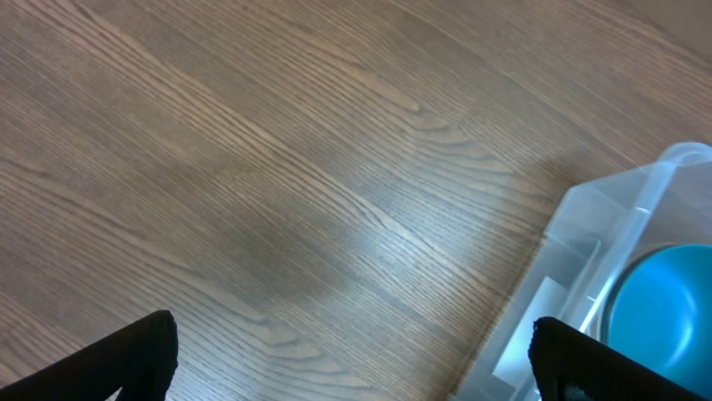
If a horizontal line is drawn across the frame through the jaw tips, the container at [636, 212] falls above it.
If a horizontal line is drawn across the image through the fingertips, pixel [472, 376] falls below it.
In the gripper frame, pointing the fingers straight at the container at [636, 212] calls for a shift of 22 centimeters right and 6 centimeters down.
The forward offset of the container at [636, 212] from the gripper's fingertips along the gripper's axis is 18 centimeters.
